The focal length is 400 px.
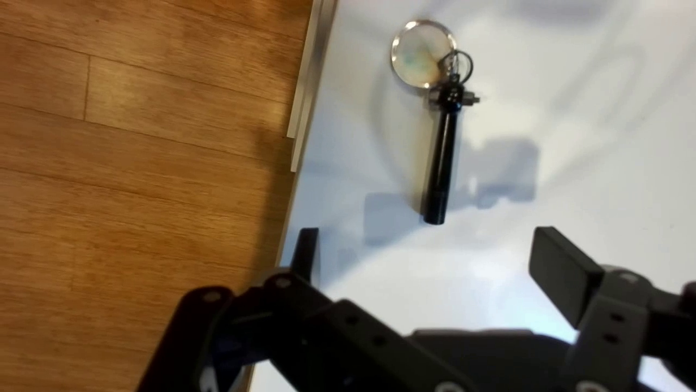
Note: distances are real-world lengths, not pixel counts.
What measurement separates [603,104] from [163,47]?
0.911 m

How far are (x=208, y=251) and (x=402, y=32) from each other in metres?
0.942

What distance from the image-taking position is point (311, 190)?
20.1 centimetres

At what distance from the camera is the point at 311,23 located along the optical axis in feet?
2.835

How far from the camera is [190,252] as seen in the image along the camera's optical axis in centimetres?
101.4

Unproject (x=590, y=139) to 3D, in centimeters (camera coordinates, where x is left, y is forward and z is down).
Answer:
(-12.9, 21.3, -3.2)

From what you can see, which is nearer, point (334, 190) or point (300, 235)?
point (300, 235)

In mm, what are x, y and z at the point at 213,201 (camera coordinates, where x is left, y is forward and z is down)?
(336, 989, 7)

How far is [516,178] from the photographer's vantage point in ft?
0.701

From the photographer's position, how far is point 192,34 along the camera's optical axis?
882mm

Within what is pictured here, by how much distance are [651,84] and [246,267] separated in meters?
0.968

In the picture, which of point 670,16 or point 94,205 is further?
point 94,205

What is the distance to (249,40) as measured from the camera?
90.2cm

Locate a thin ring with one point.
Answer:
(471, 66)

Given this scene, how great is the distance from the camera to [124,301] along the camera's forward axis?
102.9 cm

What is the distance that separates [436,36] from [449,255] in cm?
11.4

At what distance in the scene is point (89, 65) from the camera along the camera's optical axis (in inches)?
34.39

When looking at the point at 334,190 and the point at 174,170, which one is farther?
the point at 174,170
